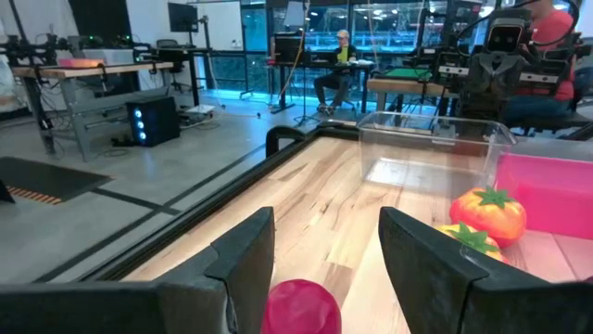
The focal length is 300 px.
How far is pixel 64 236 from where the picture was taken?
179.7cm

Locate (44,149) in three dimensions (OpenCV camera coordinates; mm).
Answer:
(-2725, -220, 3168)

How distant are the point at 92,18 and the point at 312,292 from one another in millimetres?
4286

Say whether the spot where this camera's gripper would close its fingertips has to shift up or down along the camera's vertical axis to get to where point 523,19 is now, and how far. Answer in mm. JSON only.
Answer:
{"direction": "up", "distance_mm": 254}

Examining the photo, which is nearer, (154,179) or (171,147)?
(154,179)

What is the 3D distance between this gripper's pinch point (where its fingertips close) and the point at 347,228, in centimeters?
31.3

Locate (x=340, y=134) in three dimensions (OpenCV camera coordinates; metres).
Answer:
(0.108, -0.093, 0.791)

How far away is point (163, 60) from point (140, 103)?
2.513ft

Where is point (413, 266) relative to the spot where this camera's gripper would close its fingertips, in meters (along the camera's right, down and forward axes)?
(0.020, 0.006, -0.030)

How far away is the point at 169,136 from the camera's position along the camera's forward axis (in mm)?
3501

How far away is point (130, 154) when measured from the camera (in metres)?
3.09

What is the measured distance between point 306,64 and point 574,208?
4104mm

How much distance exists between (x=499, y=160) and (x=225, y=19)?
524.4 centimetres

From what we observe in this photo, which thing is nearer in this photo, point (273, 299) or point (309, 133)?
point (273, 299)

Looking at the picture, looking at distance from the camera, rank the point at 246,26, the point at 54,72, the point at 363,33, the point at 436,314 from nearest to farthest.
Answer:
the point at 436,314 < the point at 54,72 < the point at 363,33 < the point at 246,26

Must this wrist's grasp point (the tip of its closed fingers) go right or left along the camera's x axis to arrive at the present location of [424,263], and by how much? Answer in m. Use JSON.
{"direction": "right", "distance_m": 0.021}

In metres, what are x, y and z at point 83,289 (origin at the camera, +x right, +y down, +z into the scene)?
(-0.026, 0.014, 0.035)

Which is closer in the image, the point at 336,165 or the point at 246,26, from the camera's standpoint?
the point at 336,165

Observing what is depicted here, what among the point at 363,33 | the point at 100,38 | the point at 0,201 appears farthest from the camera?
the point at 363,33

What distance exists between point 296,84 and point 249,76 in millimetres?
943

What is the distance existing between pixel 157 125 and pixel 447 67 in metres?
3.37

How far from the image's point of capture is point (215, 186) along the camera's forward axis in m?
2.44

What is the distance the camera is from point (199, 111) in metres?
4.14

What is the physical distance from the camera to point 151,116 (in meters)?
3.23

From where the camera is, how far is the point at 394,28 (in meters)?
4.07

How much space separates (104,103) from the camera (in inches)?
118.82

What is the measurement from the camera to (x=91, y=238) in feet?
5.79
